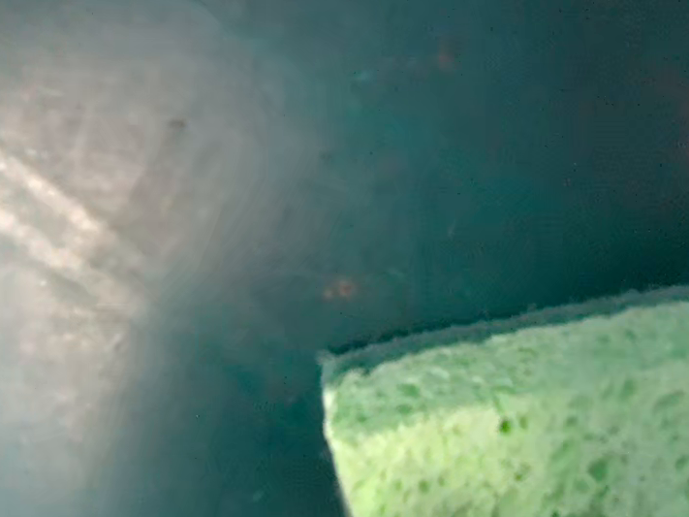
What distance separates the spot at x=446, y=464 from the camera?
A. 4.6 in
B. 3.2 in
B. 3.2 in
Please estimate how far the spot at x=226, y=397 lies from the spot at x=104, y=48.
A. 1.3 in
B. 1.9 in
B. 1.9 in
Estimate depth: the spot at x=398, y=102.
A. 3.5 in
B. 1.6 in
A. 3.5 in
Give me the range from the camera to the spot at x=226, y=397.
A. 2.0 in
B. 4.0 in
B. 4.0 in
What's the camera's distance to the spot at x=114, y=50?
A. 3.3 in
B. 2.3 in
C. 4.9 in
A. 3.3 in
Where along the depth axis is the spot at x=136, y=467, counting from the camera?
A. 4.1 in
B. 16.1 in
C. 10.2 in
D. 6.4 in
A. 4.1 in
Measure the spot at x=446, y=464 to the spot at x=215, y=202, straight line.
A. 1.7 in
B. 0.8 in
A. 1.7 in
